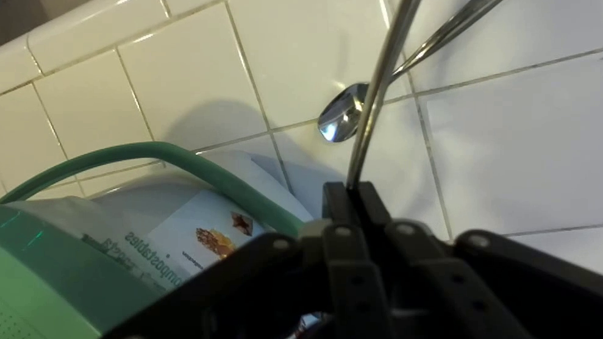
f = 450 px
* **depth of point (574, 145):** 294 mm
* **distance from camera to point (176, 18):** 344 mm
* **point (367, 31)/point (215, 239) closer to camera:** Point (215, 239)
